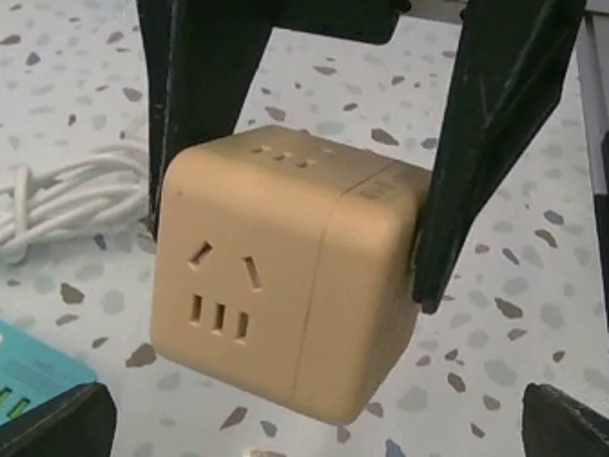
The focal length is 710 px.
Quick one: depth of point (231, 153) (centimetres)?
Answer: approx. 16.9 cm
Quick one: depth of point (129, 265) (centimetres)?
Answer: approx. 46.6 cm
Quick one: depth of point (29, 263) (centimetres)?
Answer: approx. 46.6 cm
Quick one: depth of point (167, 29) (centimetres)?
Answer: approx. 16.6 cm
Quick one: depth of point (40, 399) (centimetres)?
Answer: approx. 36.2 cm
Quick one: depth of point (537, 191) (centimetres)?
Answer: approx. 51.8 cm
